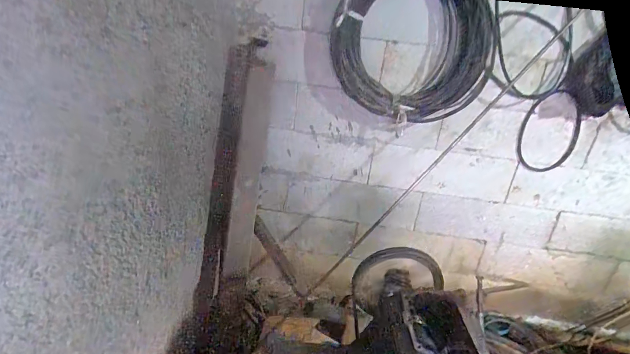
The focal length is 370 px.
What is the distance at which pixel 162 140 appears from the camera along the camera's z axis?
1073 millimetres

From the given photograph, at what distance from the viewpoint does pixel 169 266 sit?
3.833 ft

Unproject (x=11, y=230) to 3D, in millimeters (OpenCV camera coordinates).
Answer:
(-498, 87, 610)

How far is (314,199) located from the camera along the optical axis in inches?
65.12

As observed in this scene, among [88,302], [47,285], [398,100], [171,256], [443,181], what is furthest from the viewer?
[443,181]

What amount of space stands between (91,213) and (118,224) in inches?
4.39

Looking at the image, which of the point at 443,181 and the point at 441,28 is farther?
the point at 443,181

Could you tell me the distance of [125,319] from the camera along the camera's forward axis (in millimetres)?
1004

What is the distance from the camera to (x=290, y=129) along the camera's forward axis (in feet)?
4.940

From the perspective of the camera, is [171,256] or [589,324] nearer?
[171,256]

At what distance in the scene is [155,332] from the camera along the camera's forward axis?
119.1 centimetres

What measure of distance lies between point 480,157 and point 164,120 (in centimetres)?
117.8

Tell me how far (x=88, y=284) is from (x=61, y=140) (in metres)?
0.329

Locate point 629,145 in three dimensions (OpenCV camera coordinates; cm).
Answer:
(120.5, -12.1, 142.3)

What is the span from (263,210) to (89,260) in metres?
0.941

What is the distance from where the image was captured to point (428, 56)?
1.328 m

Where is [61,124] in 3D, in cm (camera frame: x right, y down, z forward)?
(-47.5, -9.8, 69.6)

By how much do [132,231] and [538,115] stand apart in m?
1.429

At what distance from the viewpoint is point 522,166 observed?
4.915 ft

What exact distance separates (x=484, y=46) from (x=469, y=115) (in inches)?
9.23

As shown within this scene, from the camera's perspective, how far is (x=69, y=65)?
27.28 inches

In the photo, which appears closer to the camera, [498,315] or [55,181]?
[55,181]

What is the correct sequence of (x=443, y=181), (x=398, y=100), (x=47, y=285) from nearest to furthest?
1. (x=47, y=285)
2. (x=398, y=100)
3. (x=443, y=181)
